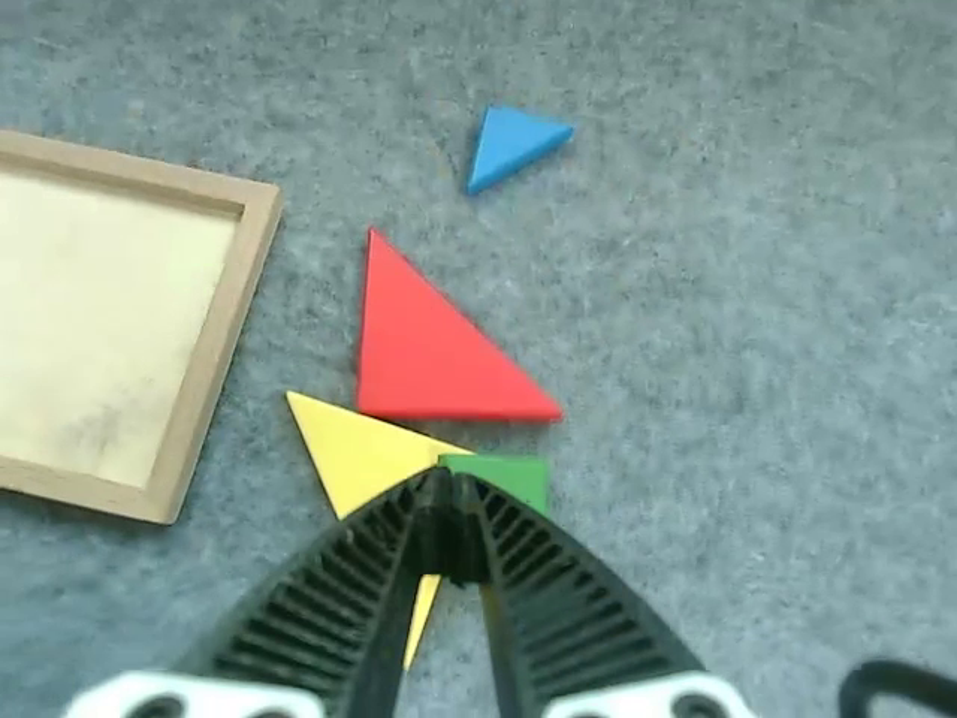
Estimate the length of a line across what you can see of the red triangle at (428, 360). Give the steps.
True size: about 4.3 cm
Edge pixels: (377, 415), (467, 321)
Apparent size = sqrt((467 - 377)^2 + (415 - 321)^2) = 130 px
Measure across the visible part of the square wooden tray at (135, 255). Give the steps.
True size: about 11.9 cm
Edge pixels: (71, 503), (142, 159)
Apparent size = sqrt((142 - 71)^2 + (503 - 159)^2) = 351 px
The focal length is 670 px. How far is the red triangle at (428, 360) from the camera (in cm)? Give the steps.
Depth = focal length * true size / apparent size = 670 * 4.3 / 130 = 22.2 cm
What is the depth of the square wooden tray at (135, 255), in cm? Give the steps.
Depth = focal length * true size / apparent size = 670 * 11.9 / 351 = 22.7 cm
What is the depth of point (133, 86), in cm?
25.8
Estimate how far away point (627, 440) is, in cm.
22.6
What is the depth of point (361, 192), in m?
0.249
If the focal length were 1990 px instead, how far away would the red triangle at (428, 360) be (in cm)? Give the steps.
Depth = focal length * true size / apparent size = 1990 * 4.3 / 130 = 65.8 cm
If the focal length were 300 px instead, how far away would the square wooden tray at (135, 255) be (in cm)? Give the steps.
Depth = focal length * true size / apparent size = 300 * 11.9 / 351 = 10.2 cm
